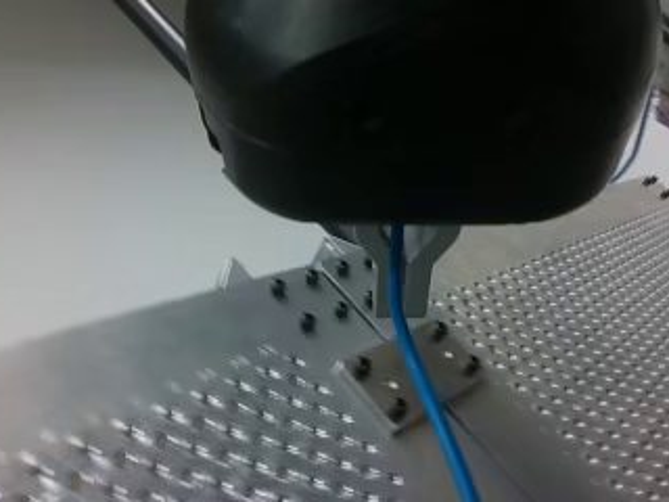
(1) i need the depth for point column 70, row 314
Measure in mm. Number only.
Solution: 318
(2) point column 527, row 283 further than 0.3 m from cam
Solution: Yes.
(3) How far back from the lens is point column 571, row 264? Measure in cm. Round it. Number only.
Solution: 59
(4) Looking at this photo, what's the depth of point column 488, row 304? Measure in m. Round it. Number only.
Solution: 0.48
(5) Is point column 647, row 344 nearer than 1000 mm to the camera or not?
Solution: Yes.
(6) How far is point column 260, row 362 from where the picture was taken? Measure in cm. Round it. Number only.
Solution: 34
